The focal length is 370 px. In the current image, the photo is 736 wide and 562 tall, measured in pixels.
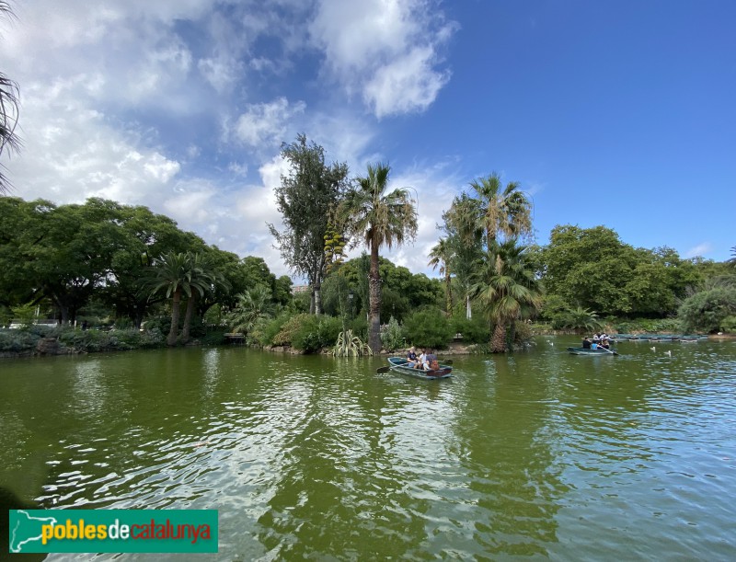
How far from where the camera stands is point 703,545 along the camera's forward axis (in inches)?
175

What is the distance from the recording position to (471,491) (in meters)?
5.93

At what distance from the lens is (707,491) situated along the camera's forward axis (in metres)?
5.75

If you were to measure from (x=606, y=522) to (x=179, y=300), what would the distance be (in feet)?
124

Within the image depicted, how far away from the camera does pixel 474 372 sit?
1773cm

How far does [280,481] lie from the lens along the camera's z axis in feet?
21.1

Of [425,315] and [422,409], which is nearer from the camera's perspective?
[422,409]

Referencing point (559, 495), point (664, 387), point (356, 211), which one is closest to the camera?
point (559, 495)

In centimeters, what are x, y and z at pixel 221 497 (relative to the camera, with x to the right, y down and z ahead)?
(-231, 341, 587)

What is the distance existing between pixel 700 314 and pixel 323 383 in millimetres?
41175

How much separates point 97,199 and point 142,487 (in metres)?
38.3

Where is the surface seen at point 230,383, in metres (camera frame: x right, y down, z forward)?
(-6.01, 4.47, 16.28)

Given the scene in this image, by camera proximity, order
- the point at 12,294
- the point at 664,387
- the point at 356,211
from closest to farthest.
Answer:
the point at 664,387 < the point at 356,211 < the point at 12,294

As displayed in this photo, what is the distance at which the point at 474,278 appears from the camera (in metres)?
26.6

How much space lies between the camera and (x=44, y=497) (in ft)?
19.2

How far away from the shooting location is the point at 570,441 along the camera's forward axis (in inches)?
319

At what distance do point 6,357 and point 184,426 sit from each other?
81.5 ft

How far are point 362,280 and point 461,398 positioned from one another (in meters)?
18.4

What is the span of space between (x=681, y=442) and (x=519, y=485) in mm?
4524

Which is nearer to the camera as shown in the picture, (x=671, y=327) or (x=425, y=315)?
(x=425, y=315)

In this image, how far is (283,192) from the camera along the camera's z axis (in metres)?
33.2

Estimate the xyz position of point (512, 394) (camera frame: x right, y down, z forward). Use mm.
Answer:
(5029, 3928, 12922)

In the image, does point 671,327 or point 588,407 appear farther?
point 671,327
